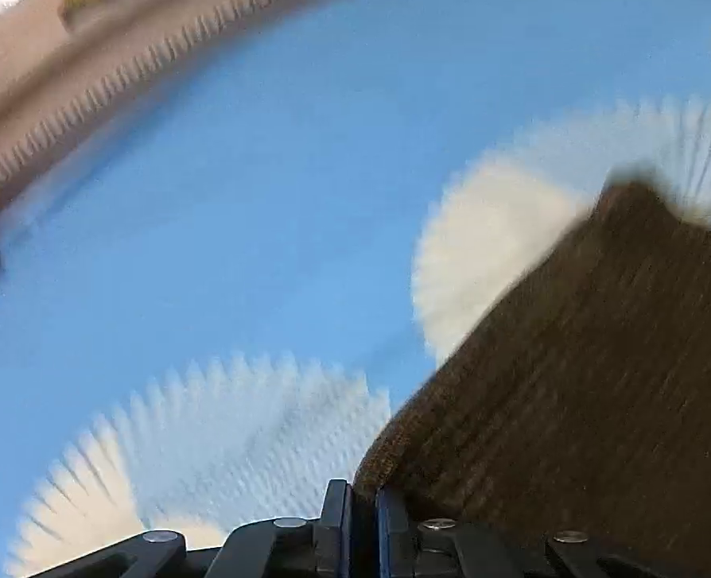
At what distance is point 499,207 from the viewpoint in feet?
1.12

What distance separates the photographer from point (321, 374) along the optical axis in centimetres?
30.5

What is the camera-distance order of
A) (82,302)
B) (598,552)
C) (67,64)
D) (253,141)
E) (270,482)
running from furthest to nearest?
1. (67,64)
2. (253,141)
3. (82,302)
4. (270,482)
5. (598,552)

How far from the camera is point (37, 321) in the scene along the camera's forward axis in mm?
486

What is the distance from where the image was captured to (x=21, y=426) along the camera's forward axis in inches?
15.28

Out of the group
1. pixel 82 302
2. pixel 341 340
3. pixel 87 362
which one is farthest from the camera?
pixel 82 302

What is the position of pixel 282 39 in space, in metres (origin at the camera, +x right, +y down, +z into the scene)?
(-0.094, -0.326, 0.724)

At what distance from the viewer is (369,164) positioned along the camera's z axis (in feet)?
1.41

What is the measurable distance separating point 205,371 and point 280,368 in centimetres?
5.3

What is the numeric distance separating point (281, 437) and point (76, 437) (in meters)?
0.16

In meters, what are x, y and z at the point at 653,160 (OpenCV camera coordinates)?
(0.176, -0.080, 0.319)

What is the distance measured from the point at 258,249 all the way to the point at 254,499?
0.19 m

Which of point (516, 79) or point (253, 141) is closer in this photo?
point (516, 79)

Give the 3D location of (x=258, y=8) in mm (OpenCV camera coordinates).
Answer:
(-161, -472, 910)

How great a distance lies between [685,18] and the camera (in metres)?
0.41

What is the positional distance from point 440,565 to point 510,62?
456 millimetres

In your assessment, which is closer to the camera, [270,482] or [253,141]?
[270,482]

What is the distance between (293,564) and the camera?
0.09 metres

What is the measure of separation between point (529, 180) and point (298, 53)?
41.3 cm

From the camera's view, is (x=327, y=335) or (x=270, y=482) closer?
(x=270, y=482)

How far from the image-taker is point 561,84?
41.1 centimetres

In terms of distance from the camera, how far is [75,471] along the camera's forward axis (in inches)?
12.95

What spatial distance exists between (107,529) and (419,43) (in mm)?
500
